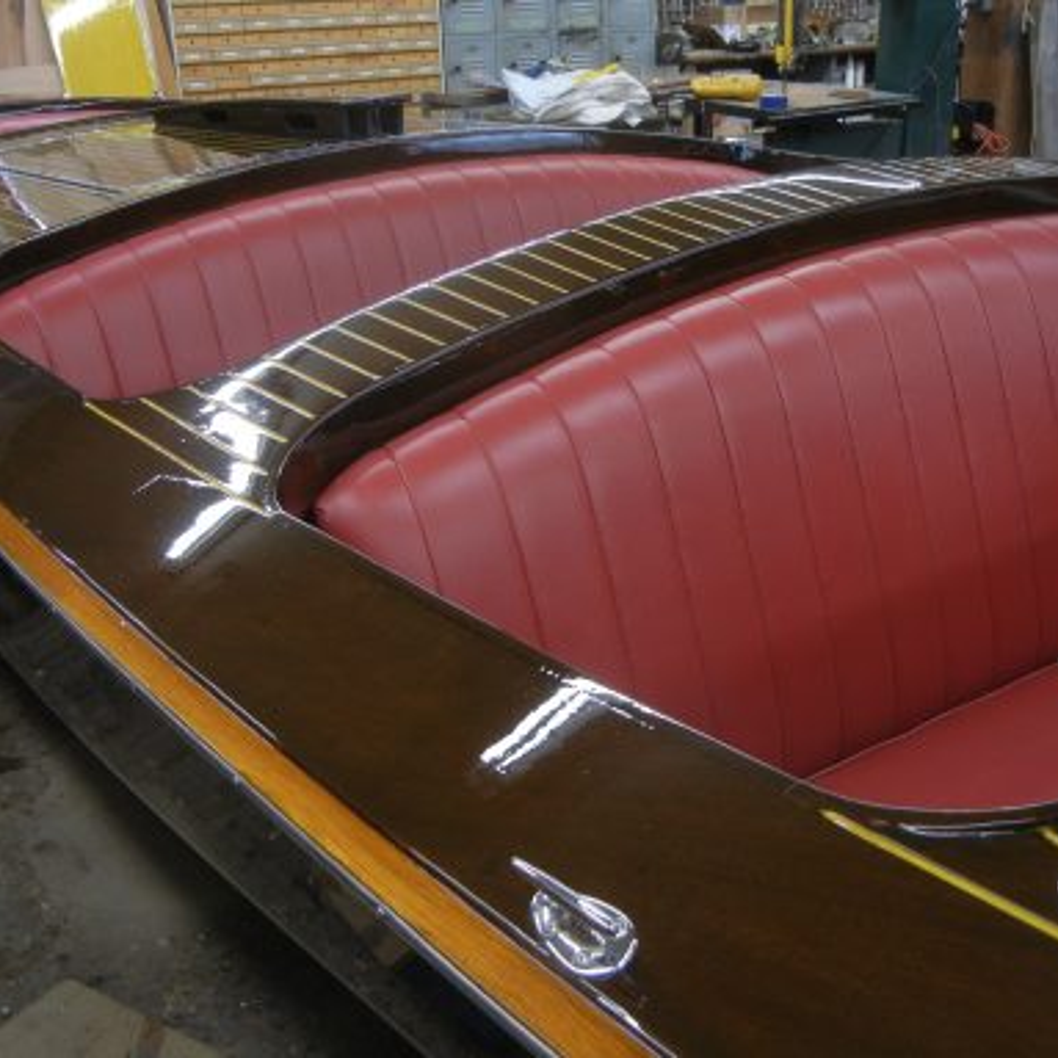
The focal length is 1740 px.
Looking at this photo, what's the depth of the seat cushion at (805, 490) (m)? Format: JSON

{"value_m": 1.99}

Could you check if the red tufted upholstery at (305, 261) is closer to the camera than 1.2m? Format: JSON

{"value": false}

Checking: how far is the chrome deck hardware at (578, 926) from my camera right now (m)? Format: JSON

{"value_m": 1.29}

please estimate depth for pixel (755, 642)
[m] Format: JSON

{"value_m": 1.96}

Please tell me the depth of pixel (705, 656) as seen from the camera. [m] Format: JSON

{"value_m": 1.92}

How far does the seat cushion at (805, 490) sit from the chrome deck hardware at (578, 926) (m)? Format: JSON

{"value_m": 0.82}

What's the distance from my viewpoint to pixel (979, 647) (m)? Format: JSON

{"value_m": 2.15}

